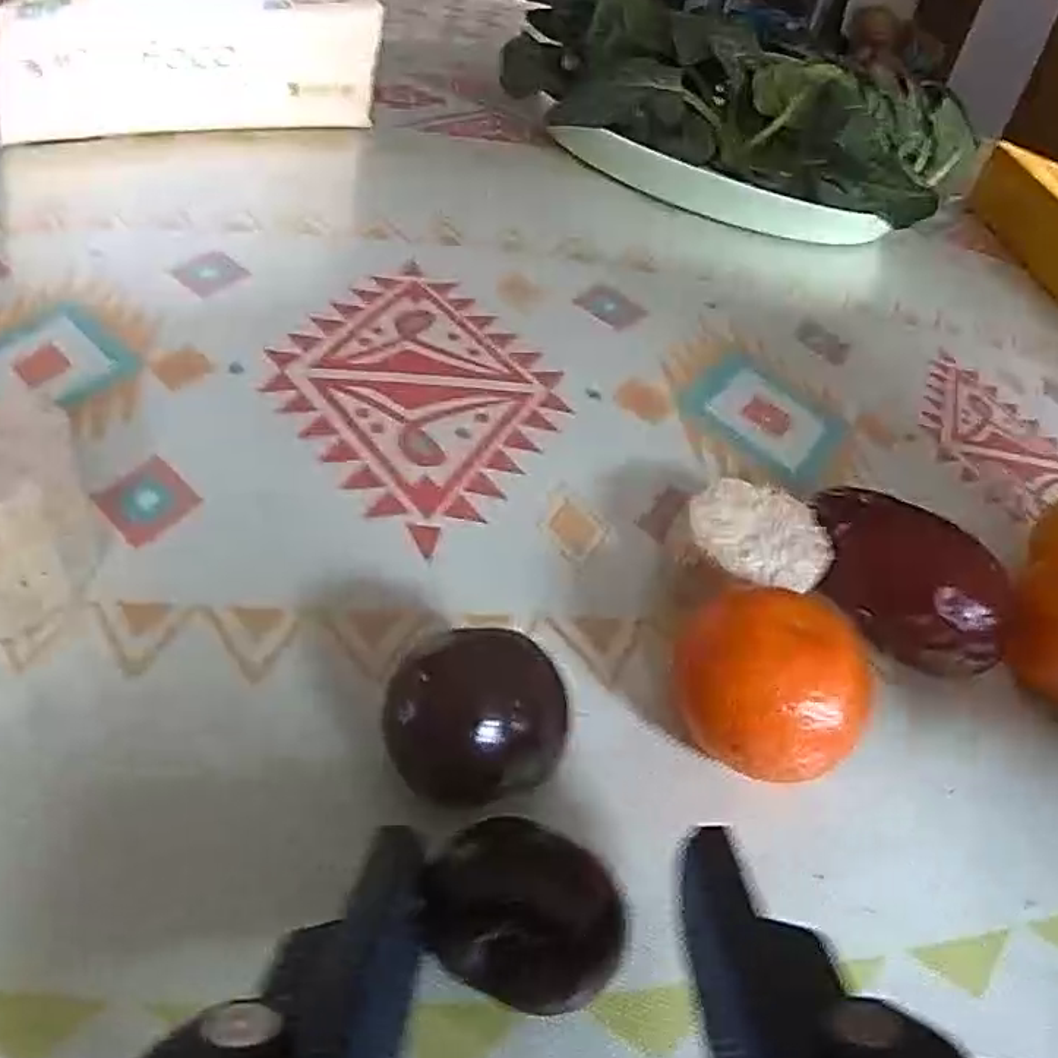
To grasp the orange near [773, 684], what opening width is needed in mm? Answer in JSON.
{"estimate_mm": 33}

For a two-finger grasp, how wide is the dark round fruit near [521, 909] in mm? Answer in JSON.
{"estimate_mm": 28}

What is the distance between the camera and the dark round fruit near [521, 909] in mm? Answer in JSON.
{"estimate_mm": 110}

